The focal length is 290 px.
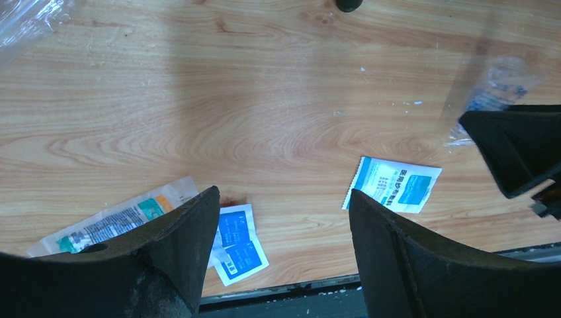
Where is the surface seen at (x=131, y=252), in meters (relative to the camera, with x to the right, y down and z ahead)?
(-0.037, 0.022, 0.068)

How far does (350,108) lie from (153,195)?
181 millimetres

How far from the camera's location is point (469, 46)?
0.255 m

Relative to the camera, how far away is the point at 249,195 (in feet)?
0.846

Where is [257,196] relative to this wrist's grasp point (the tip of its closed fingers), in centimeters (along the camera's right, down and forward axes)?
(-2.5, 1.4, 11.1)

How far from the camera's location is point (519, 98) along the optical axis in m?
0.299

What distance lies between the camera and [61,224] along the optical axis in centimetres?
22.2

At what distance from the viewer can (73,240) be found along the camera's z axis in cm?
22.7

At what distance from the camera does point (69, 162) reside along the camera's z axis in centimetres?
20.4

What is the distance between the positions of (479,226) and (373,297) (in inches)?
13.91

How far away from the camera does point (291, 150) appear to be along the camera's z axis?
0.250 metres

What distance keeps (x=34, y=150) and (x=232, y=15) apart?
0.165 meters

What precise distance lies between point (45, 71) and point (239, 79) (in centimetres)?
12.2

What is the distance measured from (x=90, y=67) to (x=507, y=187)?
1.003ft

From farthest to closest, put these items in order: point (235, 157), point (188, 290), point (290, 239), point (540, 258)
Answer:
point (540, 258) → point (290, 239) → point (235, 157) → point (188, 290)

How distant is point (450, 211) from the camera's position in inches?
13.65

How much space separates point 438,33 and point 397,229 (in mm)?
220

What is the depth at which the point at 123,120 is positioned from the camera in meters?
0.202

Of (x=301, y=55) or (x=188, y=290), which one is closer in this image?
(x=188, y=290)

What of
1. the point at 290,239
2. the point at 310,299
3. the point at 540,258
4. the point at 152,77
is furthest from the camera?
the point at 540,258

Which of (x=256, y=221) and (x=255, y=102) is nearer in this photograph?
(x=255, y=102)

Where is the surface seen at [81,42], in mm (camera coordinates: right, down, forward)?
(-128, -74, 177)

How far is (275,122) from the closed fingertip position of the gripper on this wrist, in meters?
0.099

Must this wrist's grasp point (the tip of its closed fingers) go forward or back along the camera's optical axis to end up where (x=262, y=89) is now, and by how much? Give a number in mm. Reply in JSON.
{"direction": "forward", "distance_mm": 71}

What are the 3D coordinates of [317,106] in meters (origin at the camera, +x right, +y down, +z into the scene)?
(0.026, -0.046, 0.239)

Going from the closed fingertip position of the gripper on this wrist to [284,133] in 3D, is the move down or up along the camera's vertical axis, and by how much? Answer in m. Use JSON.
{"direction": "up", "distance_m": 0.041}

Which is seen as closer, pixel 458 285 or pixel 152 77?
pixel 458 285
